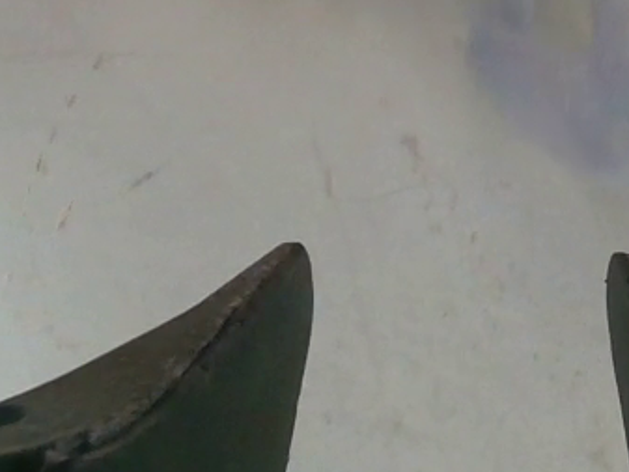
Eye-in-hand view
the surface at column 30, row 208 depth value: 0.288 metres
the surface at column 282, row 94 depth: 0.345 metres
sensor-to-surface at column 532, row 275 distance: 0.380 metres
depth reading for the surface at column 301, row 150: 0.342 metres
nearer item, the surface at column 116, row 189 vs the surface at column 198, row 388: the surface at column 198, row 388
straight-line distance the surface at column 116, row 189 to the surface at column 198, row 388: 0.219 metres
